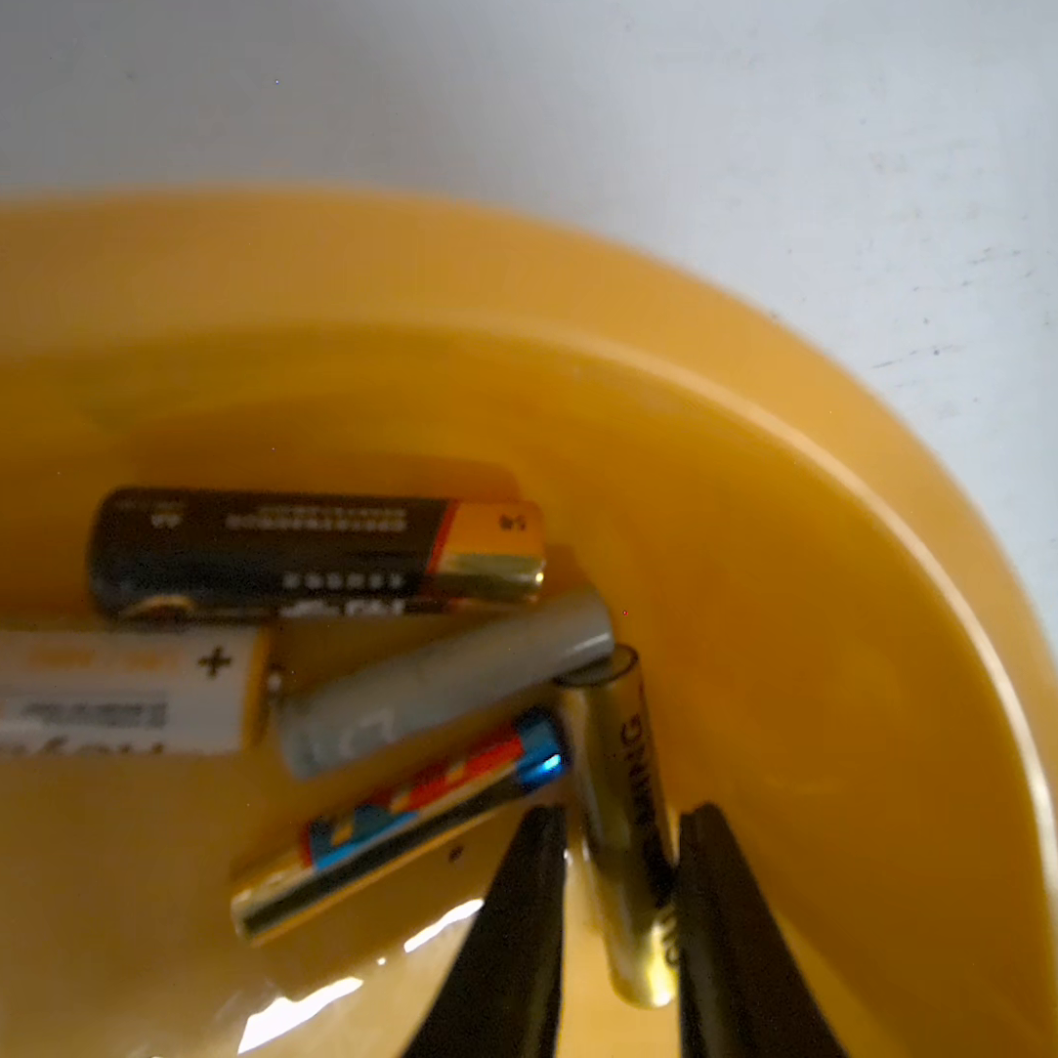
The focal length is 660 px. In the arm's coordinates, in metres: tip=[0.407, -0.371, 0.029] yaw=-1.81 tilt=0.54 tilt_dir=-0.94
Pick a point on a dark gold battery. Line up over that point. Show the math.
Dark gold battery: at (600, 694)
Where the gripper would land: (628, 833)
Error right in the image ≈ -0.005 m
Error up in the image ≈ 0.020 m
Image right, in the arm's axes = (cos(yaw), sin(yaw)) = (cos(-1.81), sin(-1.81)) = (-0.237, -0.972)
Image up, in the arm's axes = (-sin(yaw), cos(yaw)) = (0.972, -0.237)
Move = error right · image right + error up · image up = -0.005 · (-0.237, -0.972) + 0.020 · (0.972, -0.237) = (0.021, 0.000) m
New position = tip + move = (0.407, -0.371) + (0.021, 0.000) = (0.428, -0.371) m
Length of the move = √(0.021² + 0.000²) = 0.021 m
Lined up already (within 0.02 m)? 0.021 ≥ 0.02, so no
